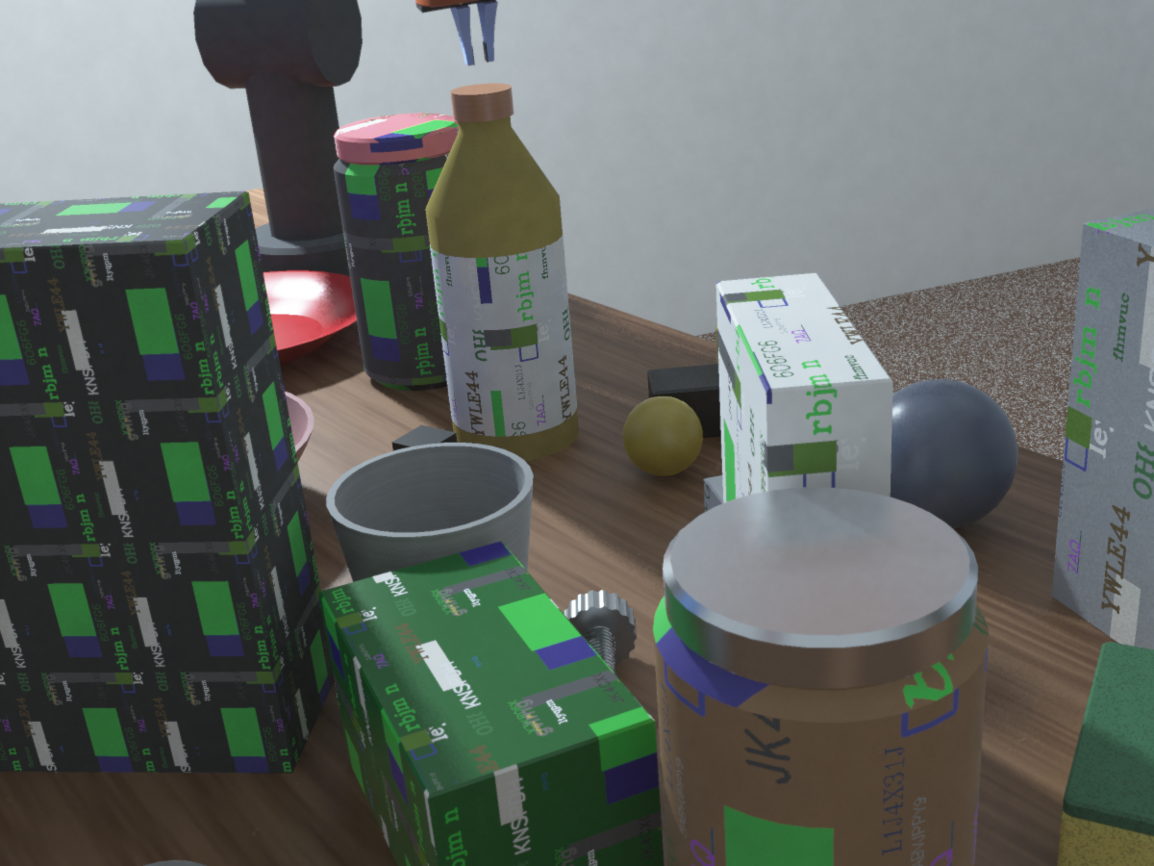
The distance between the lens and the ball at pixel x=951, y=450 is 55.2 centimetres.
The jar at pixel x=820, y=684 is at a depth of 30.1 centimetres.
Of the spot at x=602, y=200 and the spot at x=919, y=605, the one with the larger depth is the spot at x=602, y=200.
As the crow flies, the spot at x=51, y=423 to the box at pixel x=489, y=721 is 17.2 centimetres.
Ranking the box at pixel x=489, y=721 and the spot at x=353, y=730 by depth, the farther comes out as the spot at x=353, y=730.
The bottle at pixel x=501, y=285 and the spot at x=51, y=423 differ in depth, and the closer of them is the spot at x=51, y=423.
